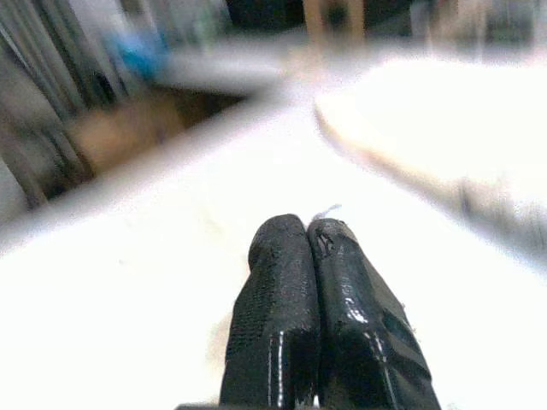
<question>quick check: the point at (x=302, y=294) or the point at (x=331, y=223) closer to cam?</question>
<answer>the point at (x=302, y=294)</answer>
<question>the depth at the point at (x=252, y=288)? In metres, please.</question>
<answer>about 0.07 meters</answer>
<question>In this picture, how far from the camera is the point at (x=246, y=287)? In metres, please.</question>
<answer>about 0.07 meters</answer>
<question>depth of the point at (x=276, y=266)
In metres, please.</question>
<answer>about 0.07 meters</answer>
